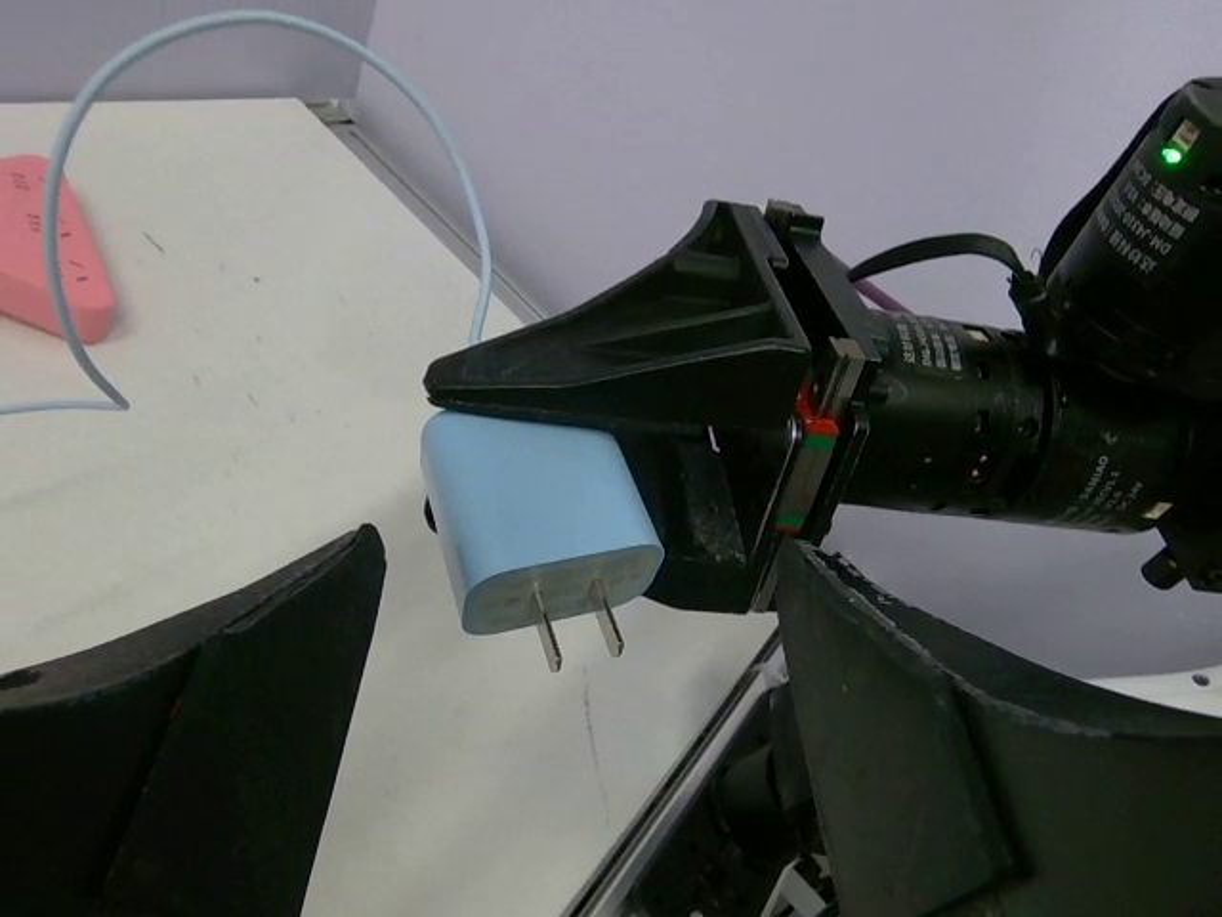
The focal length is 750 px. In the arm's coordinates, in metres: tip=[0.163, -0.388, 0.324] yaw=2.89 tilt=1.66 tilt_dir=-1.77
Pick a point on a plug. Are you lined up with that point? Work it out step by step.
Plug: pixel (545, 526)
Spot straight below the gripper: (578, 552)
Gap right in the image: about -0.009 m
Gap up in the image: about 0.002 m
Image right, in the arm's axes = (cos(yaw), sin(yaw)) = (cos(2.89), sin(2.89)) = (-0.969, 0.249)
Image up, in the arm's axes = (-sin(yaw), cos(yaw)) = (-0.249, -0.969)
Move = gap right * image right + gap up * image up = -0.009 * (-0.969, 0.249) + 0.002 * (-0.249, -0.969) = (0.008, -0.004) m
Target = tip + move = (0.163, -0.388) + (0.008, -0.004) = (0.171, -0.392) m
Length of the move = sqrt(0.008^2 + (-0.004)^2) = 0.009 m
Lined up (within 0.02 m)? 0.009 < 0.02, so yes
